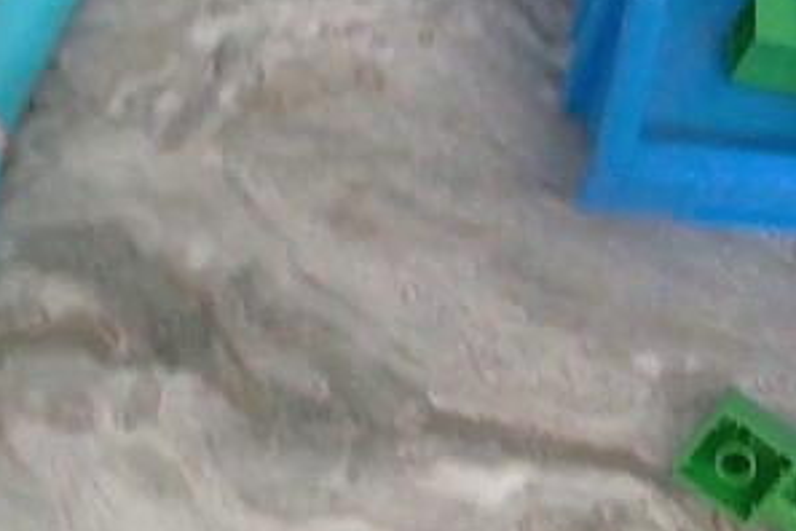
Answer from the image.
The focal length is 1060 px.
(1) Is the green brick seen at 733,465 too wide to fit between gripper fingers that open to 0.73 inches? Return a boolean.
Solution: True
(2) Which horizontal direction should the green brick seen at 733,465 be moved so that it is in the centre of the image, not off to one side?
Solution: Left.
